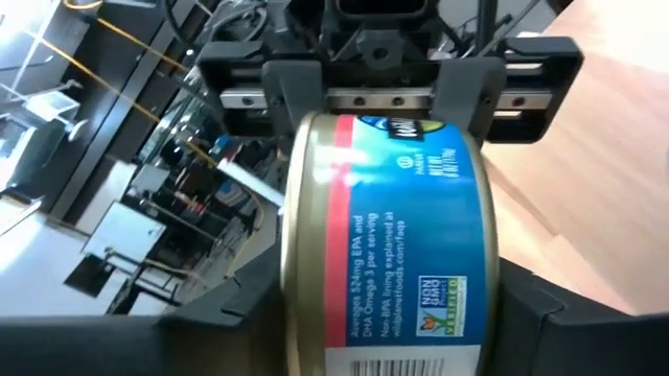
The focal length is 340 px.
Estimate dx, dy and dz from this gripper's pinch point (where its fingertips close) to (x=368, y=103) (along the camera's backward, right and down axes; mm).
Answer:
(-59, 5, -63)

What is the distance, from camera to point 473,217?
0.241 feet

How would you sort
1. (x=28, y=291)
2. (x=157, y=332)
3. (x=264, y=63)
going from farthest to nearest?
(x=28, y=291) → (x=264, y=63) → (x=157, y=332)

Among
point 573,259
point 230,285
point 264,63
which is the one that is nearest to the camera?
point 230,285

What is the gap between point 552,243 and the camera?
0.744 ft

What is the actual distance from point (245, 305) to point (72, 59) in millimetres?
4714

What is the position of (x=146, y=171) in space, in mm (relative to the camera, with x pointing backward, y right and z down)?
(-3826, -2168, -226)

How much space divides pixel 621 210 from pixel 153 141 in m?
4.285

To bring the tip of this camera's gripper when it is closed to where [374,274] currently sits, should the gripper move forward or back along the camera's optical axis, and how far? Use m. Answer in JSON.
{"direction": "back", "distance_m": 0.040}

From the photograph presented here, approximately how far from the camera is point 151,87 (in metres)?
3.754

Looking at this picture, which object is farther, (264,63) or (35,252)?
(35,252)

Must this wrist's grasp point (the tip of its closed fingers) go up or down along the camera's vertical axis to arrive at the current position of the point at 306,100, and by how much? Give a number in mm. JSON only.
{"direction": "up", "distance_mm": 62}

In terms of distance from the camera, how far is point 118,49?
3606mm

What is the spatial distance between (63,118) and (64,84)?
0.375 meters

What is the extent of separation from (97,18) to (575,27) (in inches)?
177.25

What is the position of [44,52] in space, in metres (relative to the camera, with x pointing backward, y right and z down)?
(-3.399, -2.973, -1.411)

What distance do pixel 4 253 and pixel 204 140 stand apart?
2.307m

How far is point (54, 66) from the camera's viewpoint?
11.737ft

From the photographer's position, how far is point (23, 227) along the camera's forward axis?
12.018 ft

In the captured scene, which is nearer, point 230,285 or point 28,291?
point 230,285

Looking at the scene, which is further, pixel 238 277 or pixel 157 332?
pixel 238 277

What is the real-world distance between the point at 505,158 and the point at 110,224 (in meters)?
4.457

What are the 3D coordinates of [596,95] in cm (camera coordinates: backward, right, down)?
(-26.3, 20.3, -7.6)

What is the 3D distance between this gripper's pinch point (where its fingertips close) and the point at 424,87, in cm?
9.7

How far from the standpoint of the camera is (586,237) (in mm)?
211

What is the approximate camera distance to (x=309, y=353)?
0.072 metres

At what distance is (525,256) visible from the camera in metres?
0.238
